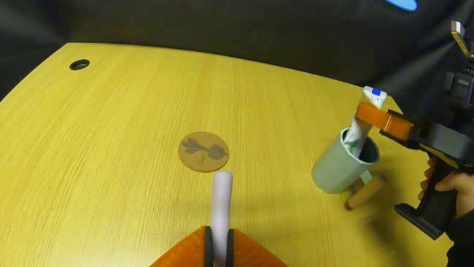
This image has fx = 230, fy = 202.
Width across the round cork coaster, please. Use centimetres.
8.3 centimetres
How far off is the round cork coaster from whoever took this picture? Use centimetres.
38.2 centimetres
